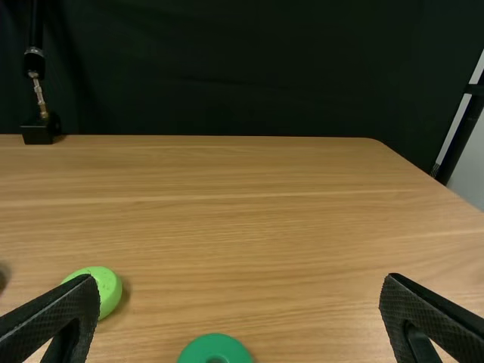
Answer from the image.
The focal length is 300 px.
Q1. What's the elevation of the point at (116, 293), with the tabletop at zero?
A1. About 17 millimeters

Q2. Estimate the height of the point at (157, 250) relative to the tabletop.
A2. About 0 millimeters

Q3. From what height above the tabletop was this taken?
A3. About 237 millimeters

